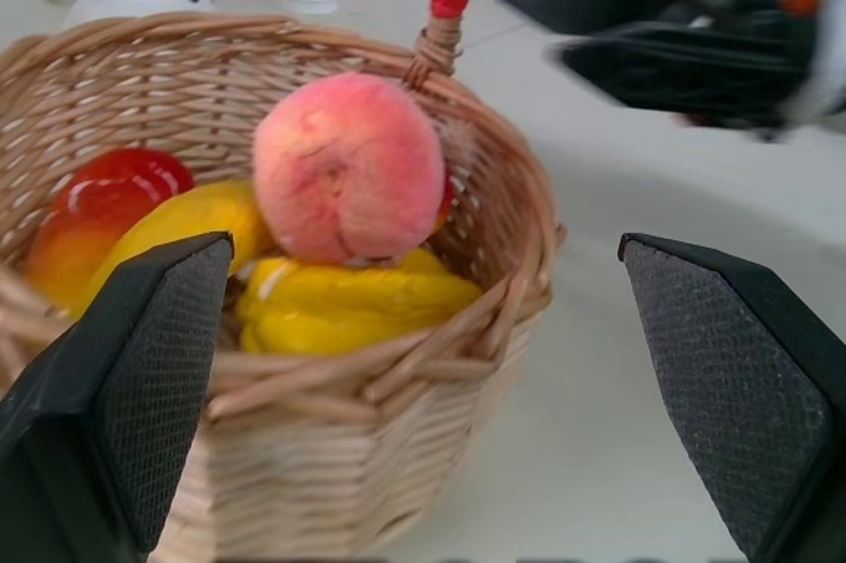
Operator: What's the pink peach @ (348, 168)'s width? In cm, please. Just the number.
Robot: 6.3
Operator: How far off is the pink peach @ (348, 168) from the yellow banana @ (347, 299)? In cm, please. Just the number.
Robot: 4.3
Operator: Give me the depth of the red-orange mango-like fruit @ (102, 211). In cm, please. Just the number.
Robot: 20.9
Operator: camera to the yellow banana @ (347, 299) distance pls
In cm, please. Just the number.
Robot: 18.9
